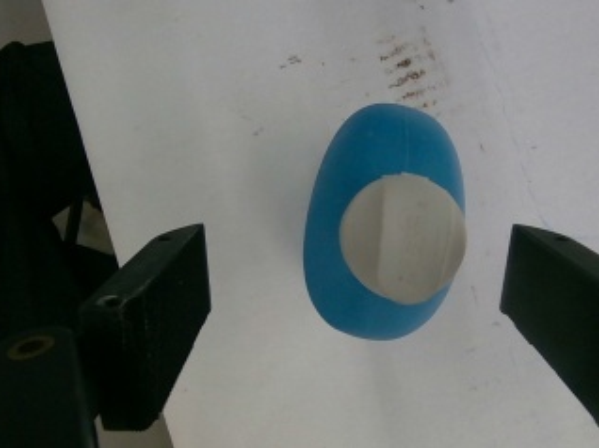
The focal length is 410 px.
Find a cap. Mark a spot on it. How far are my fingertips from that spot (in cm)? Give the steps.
Where the fingertips would meet: at (350, 249), depth ≈ 11.2 cm
Cap: at (404, 241), depth ≈ 9.8 cm
Ahead = object depth − fingertip depth = 9.8 − 11.2 = -1.4 cm
Right of the fingertips ≈ 1.2 cm
Down from the fingertips ≈ -0.3 cm
Straight-line distance = √(ahead² + right² + down²) = √((-1.4)² + 1.2² + (-0.3)²) = 1.9 cm
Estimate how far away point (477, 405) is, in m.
0.291
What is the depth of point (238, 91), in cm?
29.5
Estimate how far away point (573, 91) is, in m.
0.300
